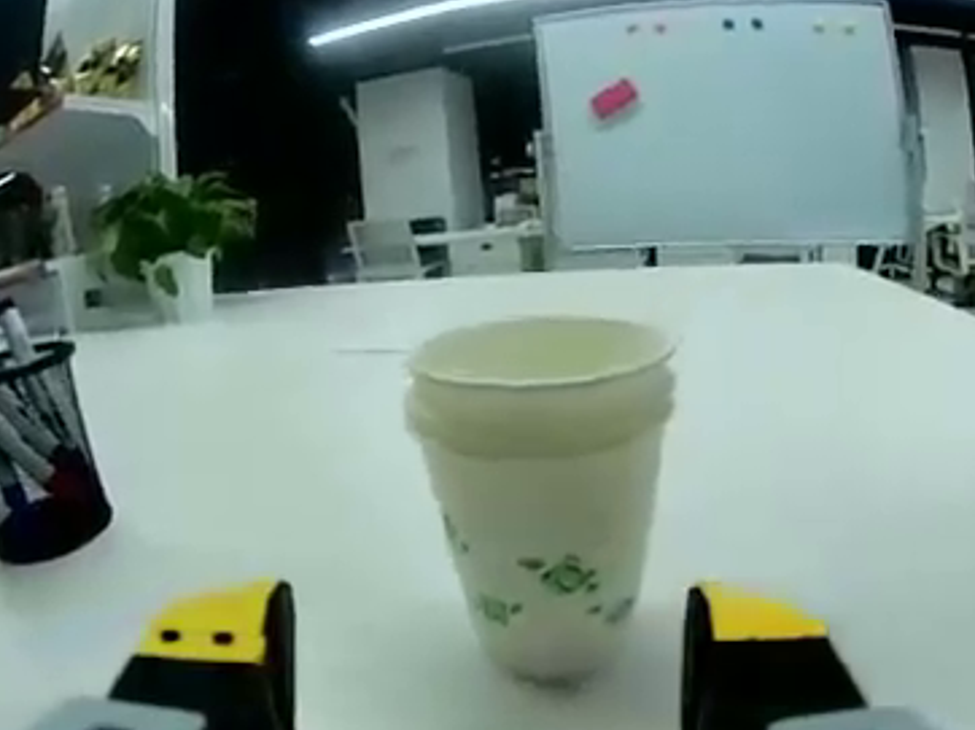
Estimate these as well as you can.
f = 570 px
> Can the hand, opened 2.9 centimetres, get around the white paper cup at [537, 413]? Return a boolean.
False
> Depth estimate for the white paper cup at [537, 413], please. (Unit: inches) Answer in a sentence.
In this image, the depth of the white paper cup at [537, 413] is roughly 4.7 inches.
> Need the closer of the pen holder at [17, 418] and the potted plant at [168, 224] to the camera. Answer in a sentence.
Between the pen holder at [17, 418] and the potted plant at [168, 224], the lens is nearest to the pen holder.
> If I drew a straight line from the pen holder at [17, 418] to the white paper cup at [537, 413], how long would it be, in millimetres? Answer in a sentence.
Measured point to point, the pen holder at [17, 418] and the white paper cup at [537, 413] are 246 millimetres apart.
